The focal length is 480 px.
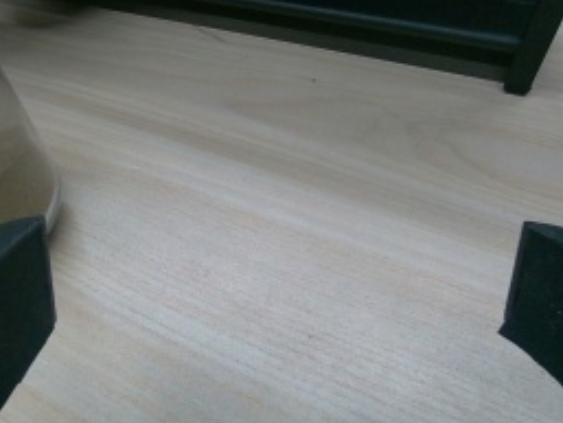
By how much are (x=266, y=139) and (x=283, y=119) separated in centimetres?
2.0

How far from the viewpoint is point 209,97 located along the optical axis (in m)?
0.274

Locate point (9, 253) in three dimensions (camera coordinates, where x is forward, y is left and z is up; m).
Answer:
(0.071, 0.043, -0.007)

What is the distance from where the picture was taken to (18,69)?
294 millimetres

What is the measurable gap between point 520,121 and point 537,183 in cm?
4.8

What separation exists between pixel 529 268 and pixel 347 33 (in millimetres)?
245

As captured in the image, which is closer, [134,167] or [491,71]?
[134,167]

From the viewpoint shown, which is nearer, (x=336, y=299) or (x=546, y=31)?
(x=336, y=299)

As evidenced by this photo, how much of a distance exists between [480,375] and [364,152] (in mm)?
117

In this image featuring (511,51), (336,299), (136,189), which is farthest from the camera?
(511,51)

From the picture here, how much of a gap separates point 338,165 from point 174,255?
9.2 centimetres

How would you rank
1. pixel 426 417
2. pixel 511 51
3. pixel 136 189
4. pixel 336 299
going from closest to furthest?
1. pixel 426 417
2. pixel 336 299
3. pixel 136 189
4. pixel 511 51

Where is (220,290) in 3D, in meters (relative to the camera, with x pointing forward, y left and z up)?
(0.183, 0.024, -0.030)

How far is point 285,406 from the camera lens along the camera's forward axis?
0.154m

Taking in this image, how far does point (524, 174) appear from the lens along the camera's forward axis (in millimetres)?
232

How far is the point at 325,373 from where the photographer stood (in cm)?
16.2

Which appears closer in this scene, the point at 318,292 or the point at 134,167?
the point at 318,292

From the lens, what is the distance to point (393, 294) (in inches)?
7.27

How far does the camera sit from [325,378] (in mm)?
161

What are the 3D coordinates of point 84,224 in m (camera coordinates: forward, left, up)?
(0.205, 0.088, -0.006)

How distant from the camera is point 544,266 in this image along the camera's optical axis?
0.091 metres

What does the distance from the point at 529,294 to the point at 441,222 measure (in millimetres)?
117

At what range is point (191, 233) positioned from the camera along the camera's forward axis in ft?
0.666
